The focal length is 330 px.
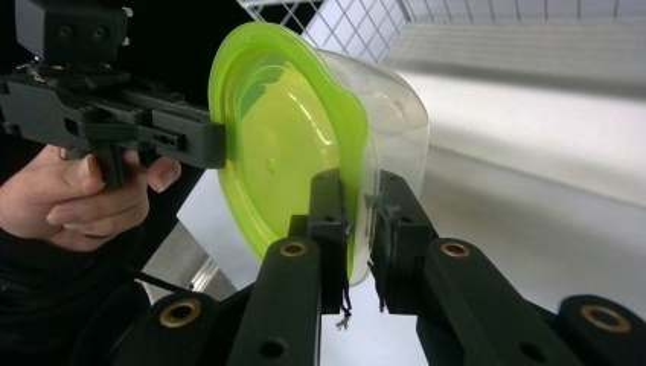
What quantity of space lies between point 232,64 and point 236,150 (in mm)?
43

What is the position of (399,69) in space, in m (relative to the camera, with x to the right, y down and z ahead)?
(0.093, -0.136, 0.392)

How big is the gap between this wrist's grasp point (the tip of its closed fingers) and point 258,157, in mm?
67

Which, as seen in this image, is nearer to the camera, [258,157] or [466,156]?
[258,157]

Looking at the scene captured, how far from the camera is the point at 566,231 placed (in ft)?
0.799

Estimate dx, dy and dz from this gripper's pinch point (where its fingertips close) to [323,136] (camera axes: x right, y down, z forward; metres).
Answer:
(-0.008, -0.026, 0.010)

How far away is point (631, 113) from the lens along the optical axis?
0.239 meters

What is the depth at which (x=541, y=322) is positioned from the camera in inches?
1.97

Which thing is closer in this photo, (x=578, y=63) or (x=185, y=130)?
(x=185, y=130)

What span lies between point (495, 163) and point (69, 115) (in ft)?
0.983

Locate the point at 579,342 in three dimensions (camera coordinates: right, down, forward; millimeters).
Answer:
(41, 25, 52)

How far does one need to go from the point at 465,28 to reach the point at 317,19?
0.972 ft

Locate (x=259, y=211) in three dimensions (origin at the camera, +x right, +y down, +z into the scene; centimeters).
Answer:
(-3.2, 1.4, 17.2)

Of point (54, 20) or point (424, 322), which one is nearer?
point (424, 322)

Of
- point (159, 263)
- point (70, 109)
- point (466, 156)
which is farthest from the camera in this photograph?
point (159, 263)

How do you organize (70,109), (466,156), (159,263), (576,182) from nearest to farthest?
(70,109) → (576,182) → (466,156) → (159,263)

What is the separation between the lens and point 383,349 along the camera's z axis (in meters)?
0.280

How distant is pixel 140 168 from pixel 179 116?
0.068 meters

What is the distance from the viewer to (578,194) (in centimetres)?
24.8

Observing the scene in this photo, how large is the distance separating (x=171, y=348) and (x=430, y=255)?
0.051 metres

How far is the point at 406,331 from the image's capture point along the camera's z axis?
0.277 m

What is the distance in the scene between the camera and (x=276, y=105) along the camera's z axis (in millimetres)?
141

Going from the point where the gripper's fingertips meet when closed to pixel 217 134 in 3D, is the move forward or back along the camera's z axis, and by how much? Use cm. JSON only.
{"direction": "forward", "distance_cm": 5.3}

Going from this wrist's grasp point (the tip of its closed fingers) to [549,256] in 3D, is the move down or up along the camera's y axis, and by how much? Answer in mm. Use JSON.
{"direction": "down", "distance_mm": 46}

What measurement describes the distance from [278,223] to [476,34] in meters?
0.317

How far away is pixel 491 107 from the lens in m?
0.305

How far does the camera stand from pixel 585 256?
0.230m
